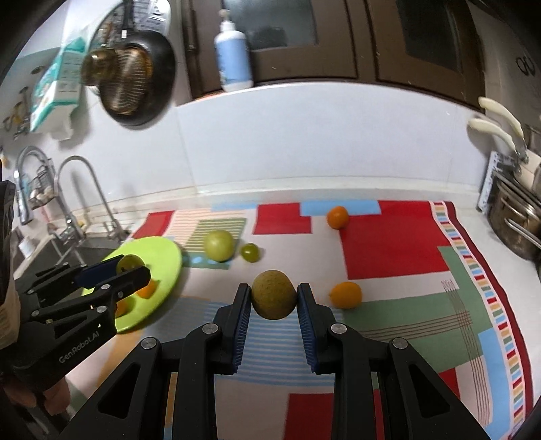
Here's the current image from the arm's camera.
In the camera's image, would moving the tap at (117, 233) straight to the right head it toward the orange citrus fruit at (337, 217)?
Yes.
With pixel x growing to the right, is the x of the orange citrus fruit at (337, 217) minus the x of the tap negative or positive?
Positive.
